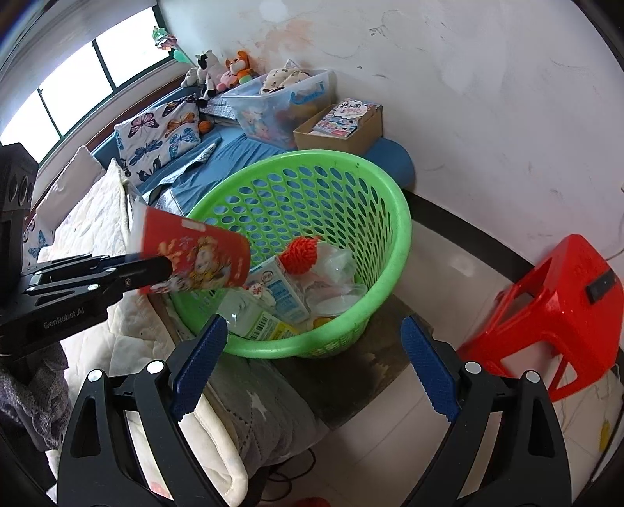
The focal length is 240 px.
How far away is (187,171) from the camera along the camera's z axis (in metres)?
0.948

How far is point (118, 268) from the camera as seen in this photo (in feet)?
0.355

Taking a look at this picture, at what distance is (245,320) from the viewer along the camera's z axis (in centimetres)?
22.2

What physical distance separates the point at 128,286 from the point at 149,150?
4.828 ft

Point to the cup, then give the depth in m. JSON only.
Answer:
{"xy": [195, 257], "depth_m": 0.176}

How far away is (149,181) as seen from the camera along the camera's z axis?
1090 mm

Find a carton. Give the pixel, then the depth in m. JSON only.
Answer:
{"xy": [281, 291], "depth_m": 0.348}

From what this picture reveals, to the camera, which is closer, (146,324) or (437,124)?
(146,324)

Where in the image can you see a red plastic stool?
[545,307]

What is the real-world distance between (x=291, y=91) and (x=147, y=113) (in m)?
1.095

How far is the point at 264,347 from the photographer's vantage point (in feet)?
0.546

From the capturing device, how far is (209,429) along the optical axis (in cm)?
10.5

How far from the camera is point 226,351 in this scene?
0.170 metres

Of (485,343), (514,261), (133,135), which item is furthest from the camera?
(133,135)

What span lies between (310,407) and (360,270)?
0.823 ft

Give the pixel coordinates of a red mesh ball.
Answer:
(300, 251)

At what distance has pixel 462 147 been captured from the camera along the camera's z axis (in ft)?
1.928

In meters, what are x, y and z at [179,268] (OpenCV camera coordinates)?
(-0.103, 0.012, 0.164)

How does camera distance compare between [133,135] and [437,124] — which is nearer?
[437,124]

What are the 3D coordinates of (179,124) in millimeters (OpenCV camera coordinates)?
(-828, -787, 1165)

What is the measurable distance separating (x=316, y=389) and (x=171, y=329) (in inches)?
10.97
